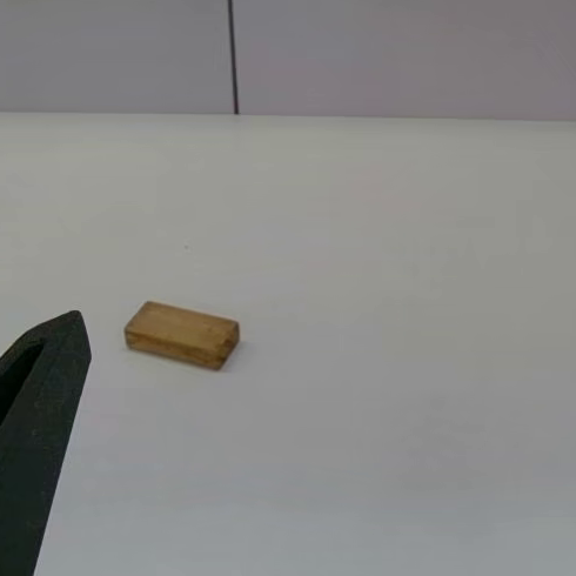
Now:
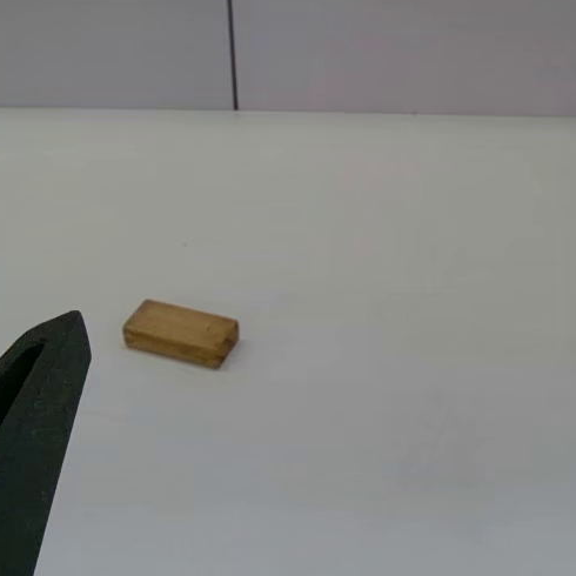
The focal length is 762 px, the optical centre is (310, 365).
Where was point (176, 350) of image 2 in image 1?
[178, 352]
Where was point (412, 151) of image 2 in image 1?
[411, 154]
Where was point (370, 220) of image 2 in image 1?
[370, 222]
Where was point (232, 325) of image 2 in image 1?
[232, 326]
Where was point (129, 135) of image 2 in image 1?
[130, 138]
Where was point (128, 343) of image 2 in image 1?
[130, 345]
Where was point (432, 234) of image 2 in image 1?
[431, 236]
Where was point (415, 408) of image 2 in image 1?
[414, 409]
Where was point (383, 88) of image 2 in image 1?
[383, 92]
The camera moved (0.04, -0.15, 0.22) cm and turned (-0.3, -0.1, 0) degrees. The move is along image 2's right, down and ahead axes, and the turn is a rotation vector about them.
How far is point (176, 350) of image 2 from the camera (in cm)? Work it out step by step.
Same point in image 1: (178, 352)
Lens distortion: small
Corrected for the turn = (178, 352) rotated by (0.3, 0.1, 0) degrees = (179, 348)
Parallax in x = 179 - 176 = 3 px, too small to triangulate
Depth by eye ≈ 39.9 cm
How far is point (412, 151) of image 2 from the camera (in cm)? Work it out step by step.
Same point in image 1: (411, 154)
Lens distortion: small
Corrected for the turn = (411, 154) rotated by (0.3, 0.1, 0) degrees = (413, 150)
Parallax in x = 413 - 412 = 1 px, too small to triangulate
Depth by eye ≈ 61.1 cm
